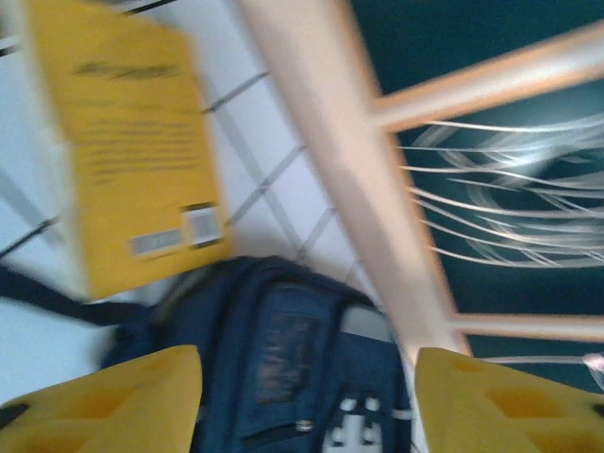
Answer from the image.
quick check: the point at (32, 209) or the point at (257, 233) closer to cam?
point at (32, 209)
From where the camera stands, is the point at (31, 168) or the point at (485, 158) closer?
point at (31, 168)
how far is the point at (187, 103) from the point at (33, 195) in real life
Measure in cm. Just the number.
15
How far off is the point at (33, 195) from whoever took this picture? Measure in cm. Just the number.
24
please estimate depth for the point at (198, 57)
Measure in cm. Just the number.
36
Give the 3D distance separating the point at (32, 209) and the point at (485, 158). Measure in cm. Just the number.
42
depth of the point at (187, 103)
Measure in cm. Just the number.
33
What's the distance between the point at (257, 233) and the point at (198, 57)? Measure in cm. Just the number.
19
